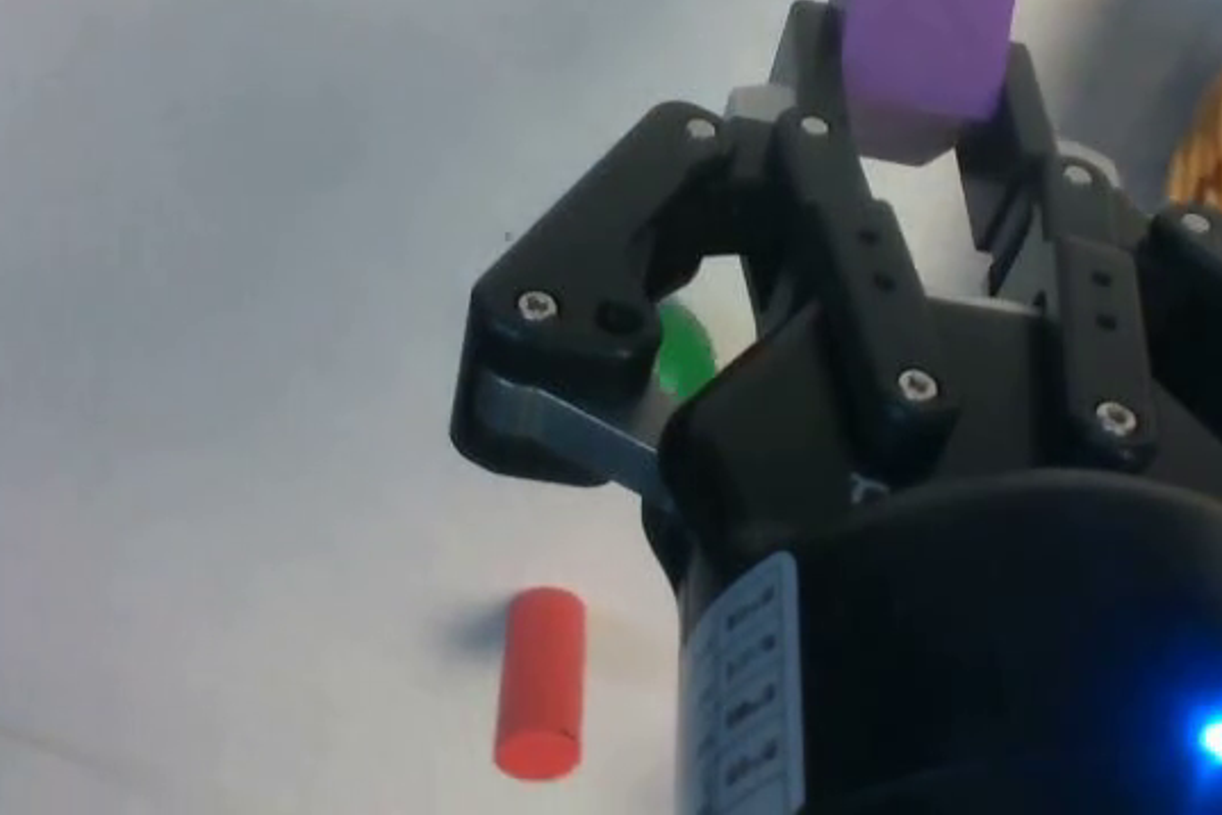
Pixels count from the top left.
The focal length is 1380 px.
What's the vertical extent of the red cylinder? Roughly 6.2 centimeters.
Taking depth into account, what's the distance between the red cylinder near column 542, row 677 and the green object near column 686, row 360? Roughly 14.2 centimeters.
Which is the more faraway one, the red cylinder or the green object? The red cylinder.
